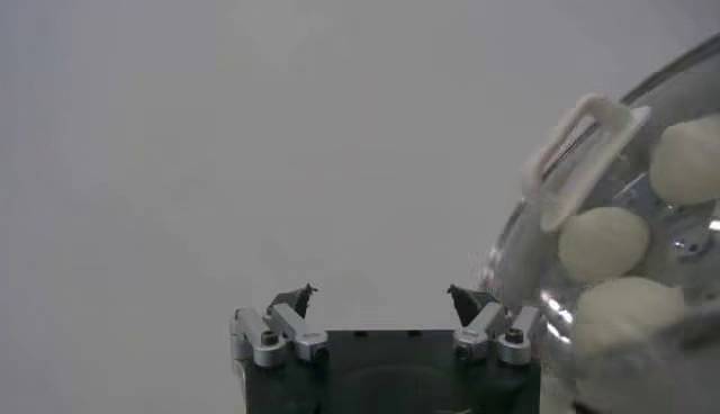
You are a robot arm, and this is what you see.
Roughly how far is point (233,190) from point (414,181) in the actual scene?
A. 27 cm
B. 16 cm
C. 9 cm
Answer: A. 27 cm
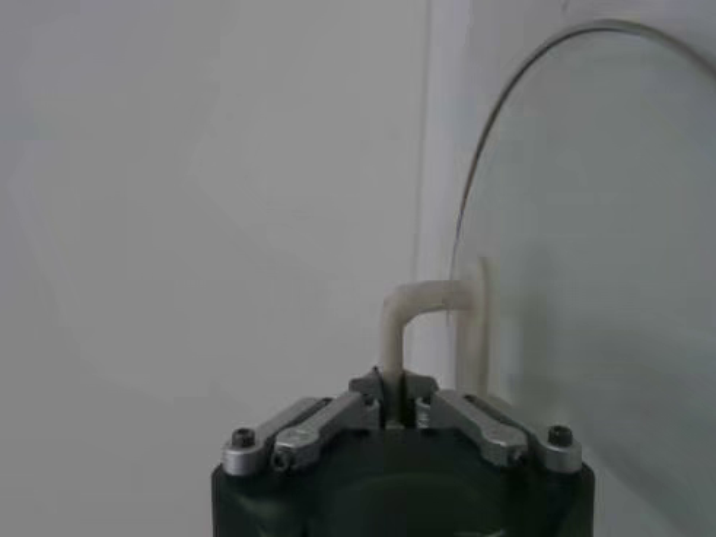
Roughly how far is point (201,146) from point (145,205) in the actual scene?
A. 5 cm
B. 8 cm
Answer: B. 8 cm
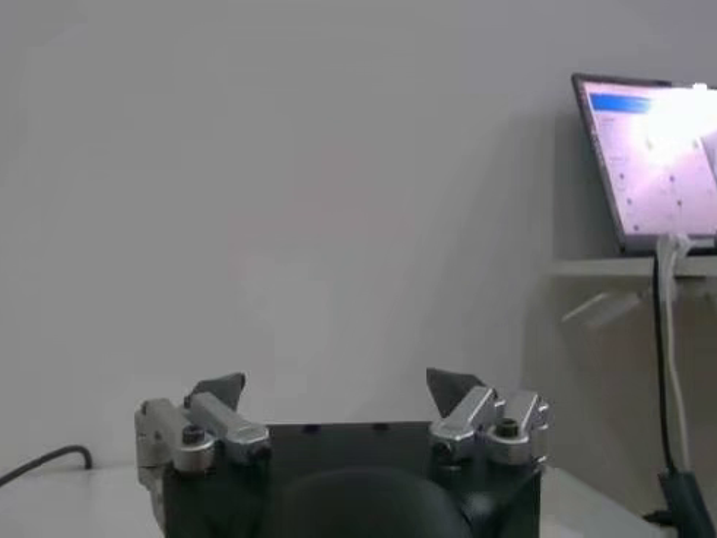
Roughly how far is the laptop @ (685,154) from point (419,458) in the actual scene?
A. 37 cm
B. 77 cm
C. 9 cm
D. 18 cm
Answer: B. 77 cm
